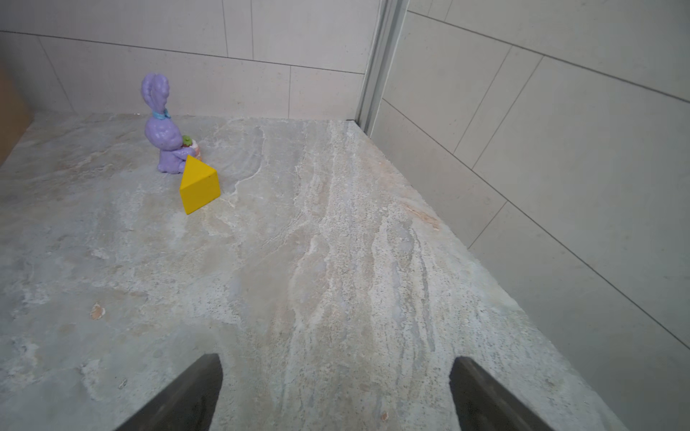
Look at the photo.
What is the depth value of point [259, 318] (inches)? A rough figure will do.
about 7in
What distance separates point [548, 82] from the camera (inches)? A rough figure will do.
about 9in
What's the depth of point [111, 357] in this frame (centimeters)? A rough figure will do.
about 15cm
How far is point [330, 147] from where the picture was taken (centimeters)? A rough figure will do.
about 39cm
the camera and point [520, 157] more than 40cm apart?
no
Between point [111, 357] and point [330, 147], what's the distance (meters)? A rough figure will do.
about 0.33m
